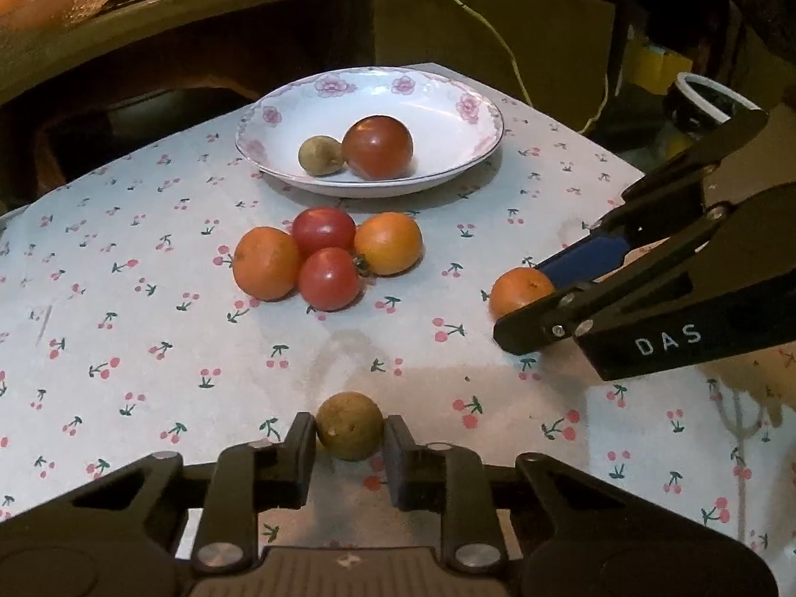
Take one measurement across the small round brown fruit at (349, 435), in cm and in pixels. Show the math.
True size ≈ 2.4 cm
Opposite edges: (349, 391), (349, 461)
Size in pixels = 461 − 391 = 70 px
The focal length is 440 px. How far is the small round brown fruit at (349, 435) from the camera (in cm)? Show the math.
Depth = focal length × true size / size in pixels = 440 × 2.4 / 70 = 15.1 cm
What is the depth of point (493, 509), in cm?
7.3
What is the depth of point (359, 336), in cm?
20.3
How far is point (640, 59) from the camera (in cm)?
75.2
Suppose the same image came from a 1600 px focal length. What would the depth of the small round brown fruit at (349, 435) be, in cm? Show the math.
Depth = focal length × true size / size in pixels = 1600 × 2.4 / 70 = 54.9 cm
